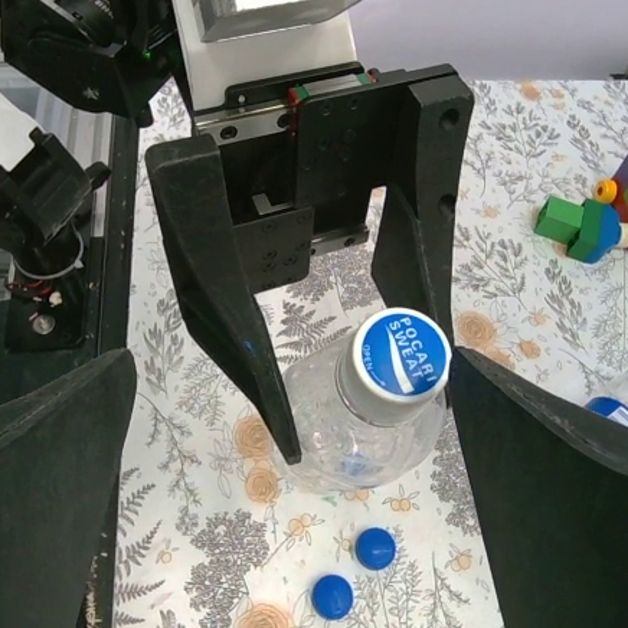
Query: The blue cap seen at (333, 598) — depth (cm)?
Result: 41.4
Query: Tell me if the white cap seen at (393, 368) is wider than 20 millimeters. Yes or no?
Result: yes
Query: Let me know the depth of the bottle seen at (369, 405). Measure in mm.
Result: 165
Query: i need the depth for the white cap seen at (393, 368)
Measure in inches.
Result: 6.3
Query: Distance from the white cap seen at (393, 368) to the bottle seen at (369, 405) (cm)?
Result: 1.4
